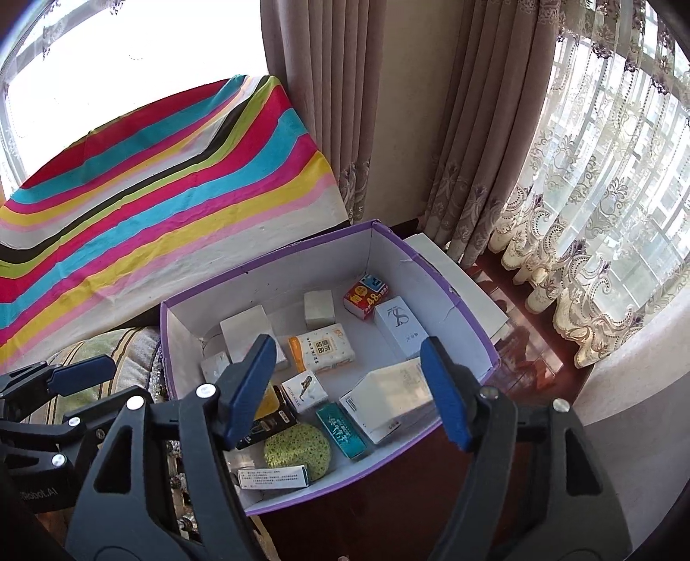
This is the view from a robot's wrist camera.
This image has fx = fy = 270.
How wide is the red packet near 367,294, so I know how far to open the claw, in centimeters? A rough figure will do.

approx. 4 cm

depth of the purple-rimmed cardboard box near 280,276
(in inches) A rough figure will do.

approx. 13 in

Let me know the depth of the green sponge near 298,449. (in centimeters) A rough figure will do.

approx. 25 cm

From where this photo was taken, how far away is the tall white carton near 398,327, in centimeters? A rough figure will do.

approx. 33 cm

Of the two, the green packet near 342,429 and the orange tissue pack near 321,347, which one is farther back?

the orange tissue pack

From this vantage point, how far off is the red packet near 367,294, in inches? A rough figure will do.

approx. 15 in

